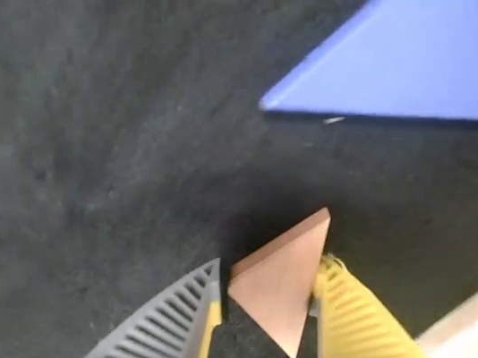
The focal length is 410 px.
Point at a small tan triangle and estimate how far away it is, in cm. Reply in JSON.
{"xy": [284, 295], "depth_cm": 11.5}
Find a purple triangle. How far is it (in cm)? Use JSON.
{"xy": [413, 63], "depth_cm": 9.2}
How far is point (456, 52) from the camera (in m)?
0.090
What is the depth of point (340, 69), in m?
0.094
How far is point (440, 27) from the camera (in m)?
0.088
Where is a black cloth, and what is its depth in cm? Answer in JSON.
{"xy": [82, 135], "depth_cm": 10.6}
